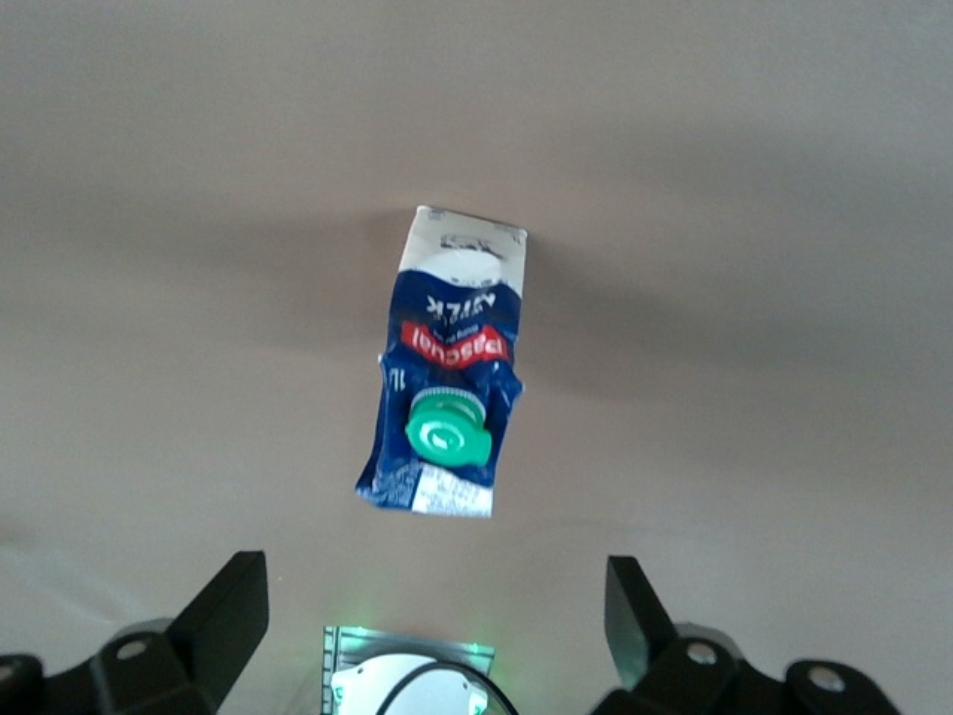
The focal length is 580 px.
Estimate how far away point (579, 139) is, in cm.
35.6
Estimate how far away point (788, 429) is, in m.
0.47
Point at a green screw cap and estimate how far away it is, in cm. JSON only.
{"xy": [448, 435], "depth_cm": 23.2}
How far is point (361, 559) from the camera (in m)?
0.58
